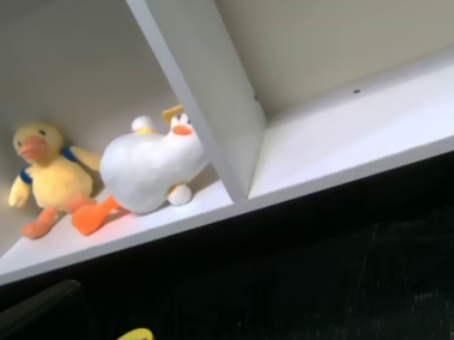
L/R offset to the yellow duck plush located at (56, 178) from the tips? No need to be exact. Reply in plain English.
Answer: 261 mm to the left, approximately.
Where does the white duck plush located at (152, 162) sit, left or right, with respect to the gripper? Reply in plain English.
Answer: The white duck plush located at (152, 162)? left.
Quick check: fingertips to the white duck plush located at (152, 162), along the approach axis, how far? No need to be exact. Reply in plain English.
Answer: 239 mm ahead.
How far from the camera would you say the yellow duck plush located at (56, 178) is? No need to be exact. Reply in plain English.
Answer: I'd estimate 456 mm.
